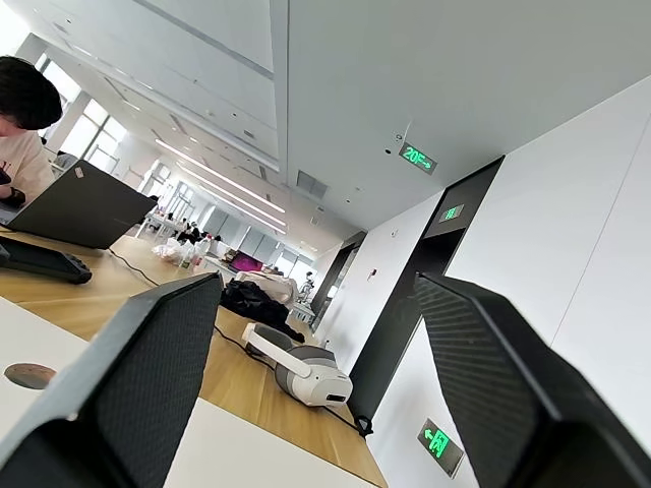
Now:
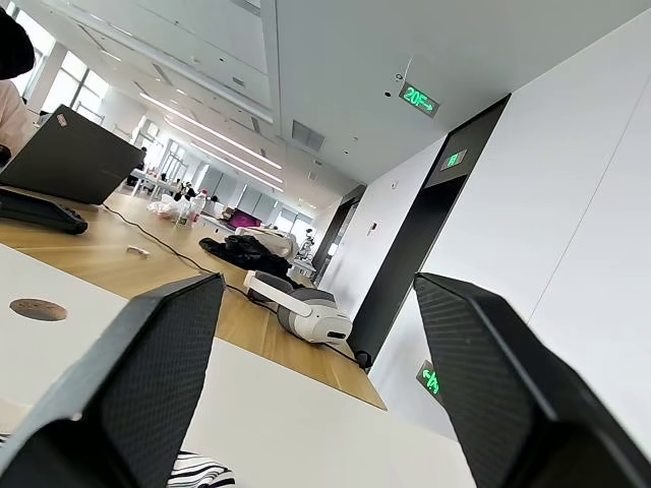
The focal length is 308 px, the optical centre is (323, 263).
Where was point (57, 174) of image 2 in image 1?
[67, 221]
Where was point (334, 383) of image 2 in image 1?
[331, 456]
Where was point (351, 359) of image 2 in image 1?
[350, 425]
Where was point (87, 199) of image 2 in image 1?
[94, 244]
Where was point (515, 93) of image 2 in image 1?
[508, 155]
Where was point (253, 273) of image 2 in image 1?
[253, 327]
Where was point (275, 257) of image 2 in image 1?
[274, 304]
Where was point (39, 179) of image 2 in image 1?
[49, 225]
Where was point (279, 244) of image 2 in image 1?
[279, 290]
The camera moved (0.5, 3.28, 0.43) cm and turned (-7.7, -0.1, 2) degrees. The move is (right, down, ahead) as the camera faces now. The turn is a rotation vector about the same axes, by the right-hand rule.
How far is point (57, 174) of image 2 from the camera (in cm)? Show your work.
Match in image 1: (67, 221)
Lens distortion: small
Corrected for the turn = (67, 221) rotated by (7.7, 0.1, -2) degrees = (59, 187)
Shift in y = 187 - 174 = 13 px
Pixels from centre = 187 - 263 = -76 px
Depth = (focal length * move down - pixels from centre * move ahead) / shift = (308 * 3.28 - (-76) * 0.43) / 13 = (1010.24 - (-32.68)) / 13 = 1042.92 / 13 = 80.2 cm
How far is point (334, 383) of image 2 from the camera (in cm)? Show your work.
Match in image 1: (331, 456)
Lens distortion: small
Corrected for the turn = (331, 456) rotated by (7.7, 0.1, -2) degrees = (337, 402)
Shift in y = 402 - 383 = 19 px
Pixels from centre = 402 - 263 = 139 px
Depth = (focal length * move down - pixels from centre * move ahead) / shift = (308 * 3.28 - 139 * 0.43) / 19 = (1010.24 - 59.77) / 19 = 950.47 / 19 = 50.0 cm
